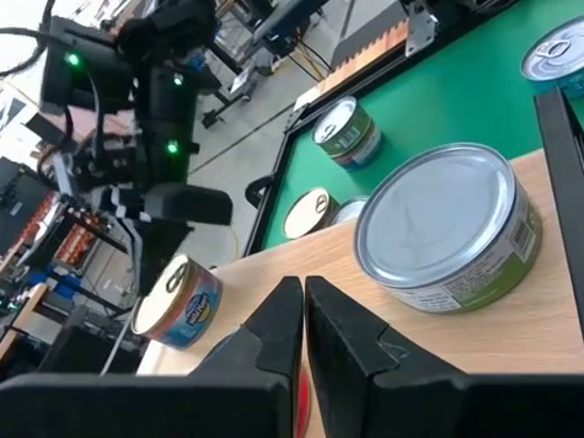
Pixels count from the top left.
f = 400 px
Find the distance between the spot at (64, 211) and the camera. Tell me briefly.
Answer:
2.99 m or so.
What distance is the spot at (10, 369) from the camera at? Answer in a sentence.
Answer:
It's roughly 2.51 m from the lens.
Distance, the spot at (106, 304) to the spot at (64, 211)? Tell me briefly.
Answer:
Looks like 0.86 m.
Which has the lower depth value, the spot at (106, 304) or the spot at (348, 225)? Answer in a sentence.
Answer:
The nearer one is the spot at (348, 225).
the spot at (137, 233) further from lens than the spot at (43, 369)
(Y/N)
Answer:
N
